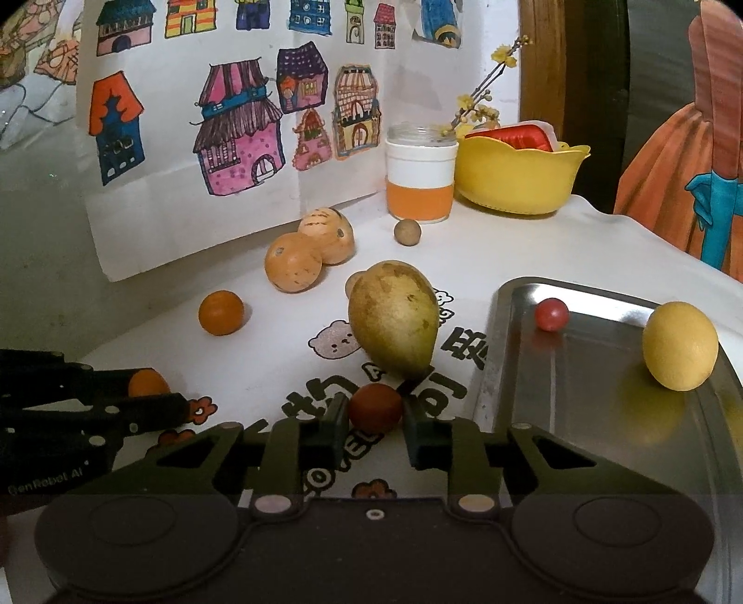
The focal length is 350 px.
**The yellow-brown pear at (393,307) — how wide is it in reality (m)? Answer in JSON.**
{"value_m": 0.051}

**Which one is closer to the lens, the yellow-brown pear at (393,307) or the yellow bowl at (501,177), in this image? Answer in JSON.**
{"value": "yellow-brown pear"}

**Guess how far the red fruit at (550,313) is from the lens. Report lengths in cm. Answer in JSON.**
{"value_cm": 21.5}

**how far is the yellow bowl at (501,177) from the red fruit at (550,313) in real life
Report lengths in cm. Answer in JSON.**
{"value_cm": 22.1}

